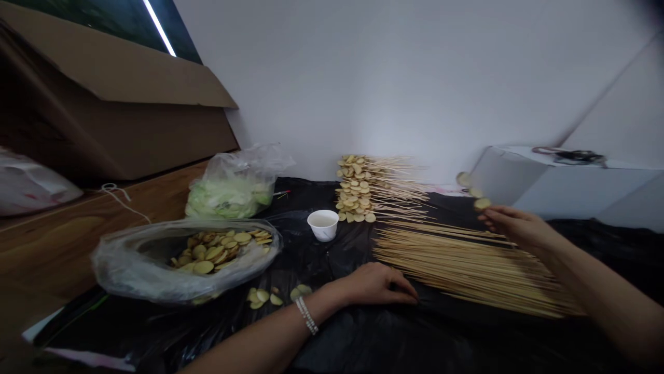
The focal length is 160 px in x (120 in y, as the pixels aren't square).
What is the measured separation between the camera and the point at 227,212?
0.402m

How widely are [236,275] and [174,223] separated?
168mm

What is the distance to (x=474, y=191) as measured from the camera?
1.069 ft

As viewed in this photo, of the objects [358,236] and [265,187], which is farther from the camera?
[265,187]

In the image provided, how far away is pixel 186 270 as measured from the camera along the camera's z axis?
299mm

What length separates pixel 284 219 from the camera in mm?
470

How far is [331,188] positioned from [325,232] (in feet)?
1.067

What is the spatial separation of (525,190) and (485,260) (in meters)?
0.272

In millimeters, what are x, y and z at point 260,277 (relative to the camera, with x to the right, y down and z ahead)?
(-154, 230, 321)

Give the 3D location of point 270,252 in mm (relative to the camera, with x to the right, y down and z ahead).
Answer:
(-149, 185, 359)

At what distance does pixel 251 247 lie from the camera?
14.68 inches

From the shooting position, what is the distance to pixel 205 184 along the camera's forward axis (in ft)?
1.255

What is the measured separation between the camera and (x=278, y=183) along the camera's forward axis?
0.712m

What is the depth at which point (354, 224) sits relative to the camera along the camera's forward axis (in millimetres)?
463

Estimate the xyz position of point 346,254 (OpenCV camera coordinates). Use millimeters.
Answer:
(20, 195, 368)

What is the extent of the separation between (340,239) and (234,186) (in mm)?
335

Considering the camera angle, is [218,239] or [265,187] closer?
[218,239]

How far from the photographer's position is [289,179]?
0.745 meters

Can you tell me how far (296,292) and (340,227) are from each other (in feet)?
0.692

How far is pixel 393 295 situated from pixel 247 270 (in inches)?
10.16
